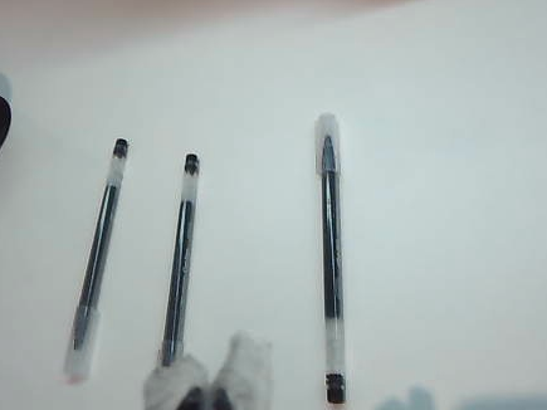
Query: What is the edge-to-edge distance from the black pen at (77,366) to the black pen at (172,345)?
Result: roughly 46 millimetres
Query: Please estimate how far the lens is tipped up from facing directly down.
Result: roughly 34 degrees
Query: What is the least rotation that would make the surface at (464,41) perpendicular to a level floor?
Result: roughly 90 degrees
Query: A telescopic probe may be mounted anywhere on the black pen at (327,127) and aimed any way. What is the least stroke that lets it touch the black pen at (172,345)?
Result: roughly 75 millimetres
